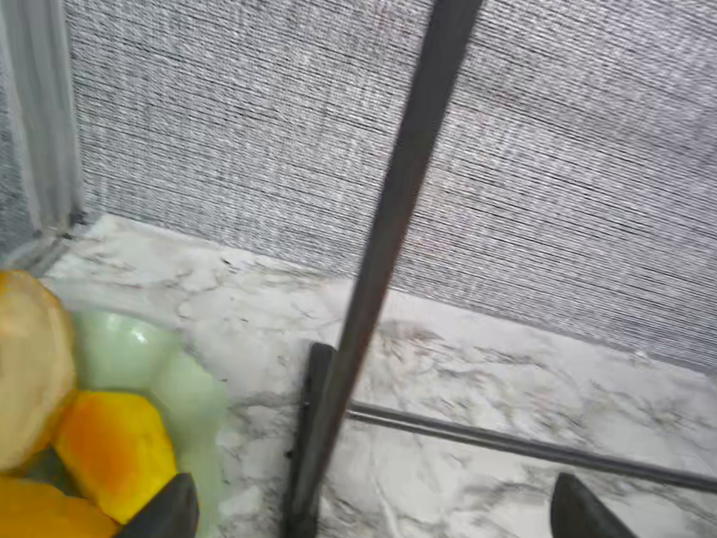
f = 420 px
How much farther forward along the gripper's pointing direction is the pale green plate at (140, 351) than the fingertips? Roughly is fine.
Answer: 20 cm
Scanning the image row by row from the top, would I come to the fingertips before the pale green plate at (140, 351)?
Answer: no
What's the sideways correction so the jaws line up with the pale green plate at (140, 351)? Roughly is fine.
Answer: left: 18 cm
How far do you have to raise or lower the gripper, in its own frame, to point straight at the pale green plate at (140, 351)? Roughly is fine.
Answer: down: 12 cm
